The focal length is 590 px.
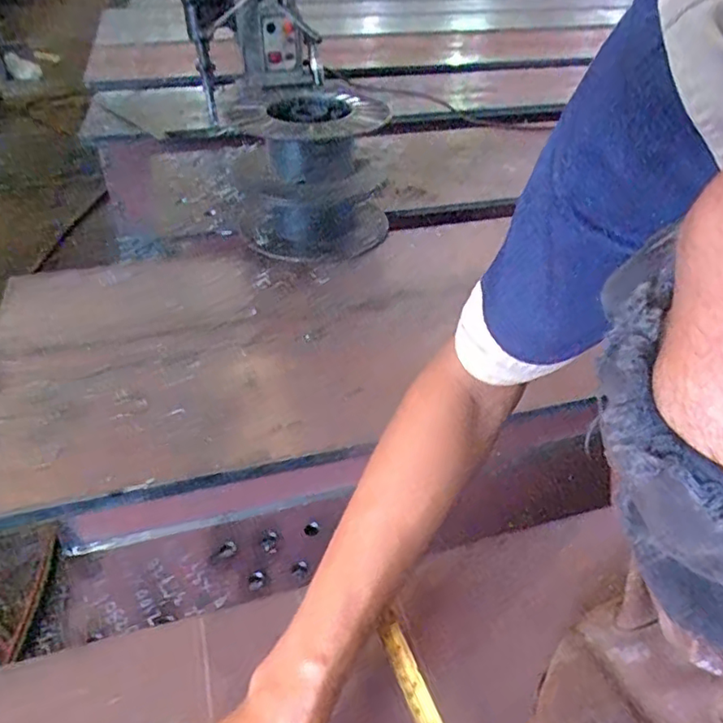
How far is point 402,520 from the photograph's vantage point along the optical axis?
36.4 cm

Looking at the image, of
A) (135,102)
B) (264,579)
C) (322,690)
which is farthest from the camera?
(135,102)

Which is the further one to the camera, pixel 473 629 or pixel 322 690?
pixel 473 629

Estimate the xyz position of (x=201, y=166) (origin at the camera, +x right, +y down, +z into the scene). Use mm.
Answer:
(-380, -465, 1411)

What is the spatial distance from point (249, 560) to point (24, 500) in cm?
49.1

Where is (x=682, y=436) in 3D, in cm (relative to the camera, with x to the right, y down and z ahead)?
(9.0, 2.1, 16.6)

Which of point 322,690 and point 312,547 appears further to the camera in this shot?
point 312,547

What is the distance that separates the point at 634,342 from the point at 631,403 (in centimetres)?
1.9

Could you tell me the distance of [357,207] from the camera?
105.4 centimetres

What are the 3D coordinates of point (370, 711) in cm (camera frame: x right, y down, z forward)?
(0.6, 24.3, 41.2)

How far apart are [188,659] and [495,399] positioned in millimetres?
313

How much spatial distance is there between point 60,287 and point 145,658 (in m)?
0.626

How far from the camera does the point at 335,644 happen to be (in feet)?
1.117

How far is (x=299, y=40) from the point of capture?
1.772 meters

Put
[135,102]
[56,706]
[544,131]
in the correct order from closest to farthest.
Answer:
[56,706] → [544,131] → [135,102]

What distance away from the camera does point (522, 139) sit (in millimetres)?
1655

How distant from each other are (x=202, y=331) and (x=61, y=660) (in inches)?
18.05

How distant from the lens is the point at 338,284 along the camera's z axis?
0.929 m

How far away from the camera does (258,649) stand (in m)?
0.469

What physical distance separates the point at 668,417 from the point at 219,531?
0.967 meters

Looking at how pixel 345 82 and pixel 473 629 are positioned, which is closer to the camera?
pixel 473 629

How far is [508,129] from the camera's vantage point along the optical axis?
5.396ft

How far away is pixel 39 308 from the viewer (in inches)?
36.49
